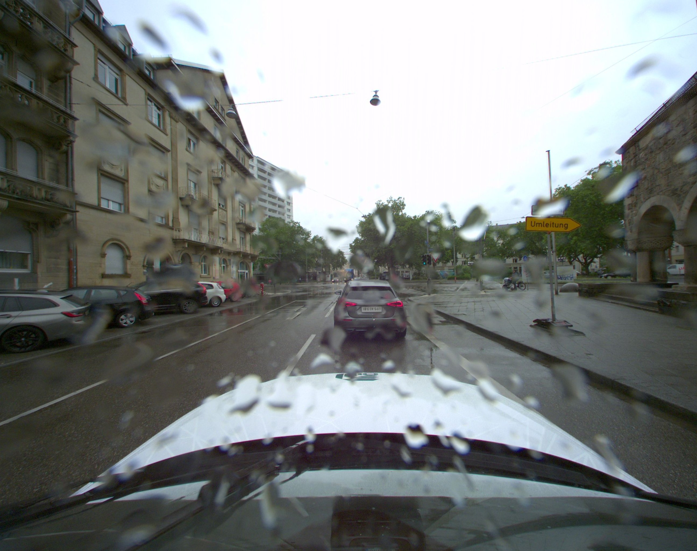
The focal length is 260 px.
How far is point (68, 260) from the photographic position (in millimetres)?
12919

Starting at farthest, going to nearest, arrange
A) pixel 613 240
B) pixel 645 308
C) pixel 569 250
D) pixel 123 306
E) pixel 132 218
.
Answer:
1. pixel 569 250
2. pixel 132 218
3. pixel 123 306
4. pixel 645 308
5. pixel 613 240

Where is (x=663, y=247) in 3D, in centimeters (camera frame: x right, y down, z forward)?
(1284, -108, 1079)

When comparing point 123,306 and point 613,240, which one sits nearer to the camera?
point 613,240

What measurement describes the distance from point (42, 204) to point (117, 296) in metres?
6.17

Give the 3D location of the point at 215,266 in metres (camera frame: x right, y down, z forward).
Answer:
(-14.03, -0.72, 26.52)

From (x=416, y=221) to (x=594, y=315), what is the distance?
53588 mm

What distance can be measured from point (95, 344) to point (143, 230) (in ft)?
44.3

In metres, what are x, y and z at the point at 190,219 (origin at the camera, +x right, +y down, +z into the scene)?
(-14.45, -4.80, 23.09)

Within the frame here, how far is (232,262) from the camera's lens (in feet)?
99.4

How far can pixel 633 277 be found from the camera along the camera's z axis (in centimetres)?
1161

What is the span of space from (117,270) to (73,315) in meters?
11.2

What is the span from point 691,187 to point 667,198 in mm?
1160

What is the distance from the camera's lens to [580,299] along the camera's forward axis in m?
11.3

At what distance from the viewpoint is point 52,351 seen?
21.4ft

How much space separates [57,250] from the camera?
492 inches

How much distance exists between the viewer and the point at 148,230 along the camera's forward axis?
1805cm

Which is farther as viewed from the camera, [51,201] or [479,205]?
[51,201]

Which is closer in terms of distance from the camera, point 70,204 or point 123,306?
point 123,306

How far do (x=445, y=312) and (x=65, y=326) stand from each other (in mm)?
11507

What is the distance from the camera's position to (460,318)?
8475 millimetres

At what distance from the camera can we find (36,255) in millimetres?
11740

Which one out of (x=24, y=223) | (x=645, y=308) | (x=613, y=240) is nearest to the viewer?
(x=613, y=240)
